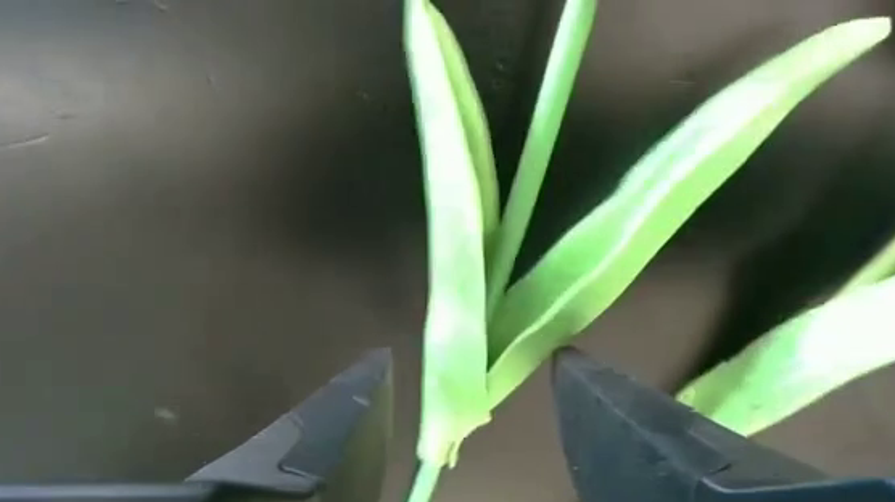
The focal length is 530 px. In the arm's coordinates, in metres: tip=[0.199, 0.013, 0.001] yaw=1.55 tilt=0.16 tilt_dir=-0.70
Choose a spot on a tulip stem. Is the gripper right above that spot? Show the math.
Tulip stem: at (435, 435)
Where the gripper would land: (485, 374)
Error right in the picture ~ -0.009 m
Error up in the picture ~ -0.005 m
Picture right, in the arm's axes = (cos(yaw), sin(yaw)) = (cos(1.55), sin(1.55)) = (0.021, 1.000)
Picture up, in the arm's axes = (-sin(yaw), cos(yaw)) = (-1.000, 0.021)
Move = error right * picture right + error up * picture up = -0.009 * (0.021, 1.000) + (-0.005) * (-1.000, 0.021) = (0.005, -0.009) m
Target = tip + move = (0.199, 0.013) + (0.005, -0.009) = (0.204, 0.004) m
Distance to move = sqrt(0.005**2 + (-0.009)**2) = 0.010 m
Lined up (within 0.02 m)? 0.010 < 0.02, so yes
